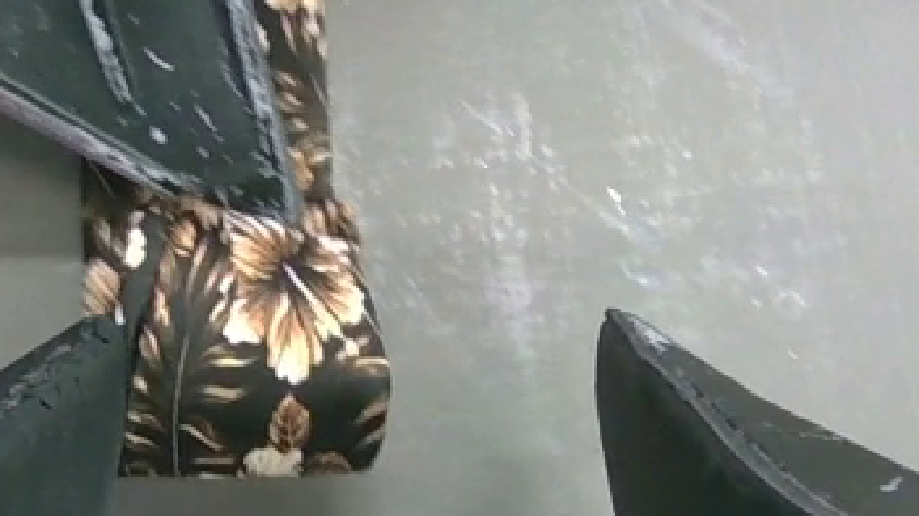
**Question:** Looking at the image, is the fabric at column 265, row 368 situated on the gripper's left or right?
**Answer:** Left.

